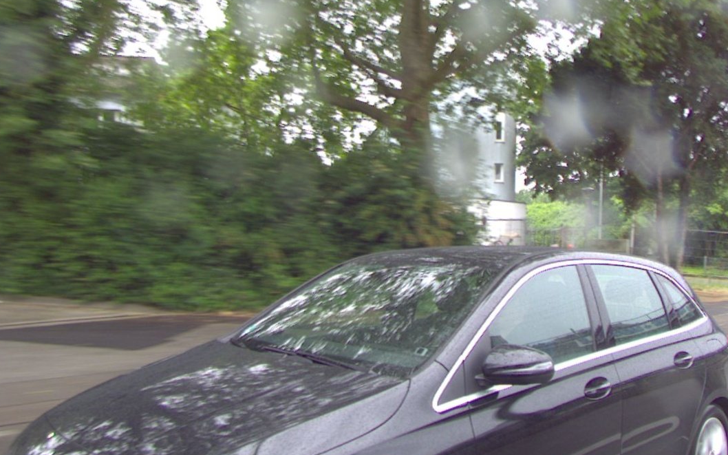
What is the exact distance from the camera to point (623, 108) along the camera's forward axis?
21.7 meters

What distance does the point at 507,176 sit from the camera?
49.5 m

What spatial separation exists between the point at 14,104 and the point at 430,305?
10.7 m

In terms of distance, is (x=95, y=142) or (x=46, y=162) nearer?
(x=46, y=162)

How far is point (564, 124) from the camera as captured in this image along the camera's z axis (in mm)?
22627

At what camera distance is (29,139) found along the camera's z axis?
14.7 m

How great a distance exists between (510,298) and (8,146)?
514 inches

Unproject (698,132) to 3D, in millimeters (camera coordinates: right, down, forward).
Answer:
(12182, -3304, 25199)

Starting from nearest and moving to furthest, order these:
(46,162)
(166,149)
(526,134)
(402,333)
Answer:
(402,333)
(46,162)
(166,149)
(526,134)

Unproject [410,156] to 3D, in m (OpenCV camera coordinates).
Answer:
(1.00, -1.46, 14.83)

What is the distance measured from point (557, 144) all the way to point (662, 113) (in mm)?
4028

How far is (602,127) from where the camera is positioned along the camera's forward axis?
2466cm

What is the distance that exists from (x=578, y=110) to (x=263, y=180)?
11395mm

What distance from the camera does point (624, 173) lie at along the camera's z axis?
26002 mm

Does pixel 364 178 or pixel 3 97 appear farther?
pixel 364 178

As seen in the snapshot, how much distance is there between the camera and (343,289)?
13.2ft

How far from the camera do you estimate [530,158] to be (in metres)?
46.9

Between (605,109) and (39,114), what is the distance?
54.2 ft

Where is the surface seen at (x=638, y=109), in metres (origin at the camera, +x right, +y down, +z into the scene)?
(8.34, -3.44, 21.01)

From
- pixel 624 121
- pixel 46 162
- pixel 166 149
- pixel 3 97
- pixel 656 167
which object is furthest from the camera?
pixel 656 167

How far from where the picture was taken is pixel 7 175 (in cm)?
1361

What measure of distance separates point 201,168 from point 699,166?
16621 millimetres

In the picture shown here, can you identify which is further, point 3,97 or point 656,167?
point 656,167
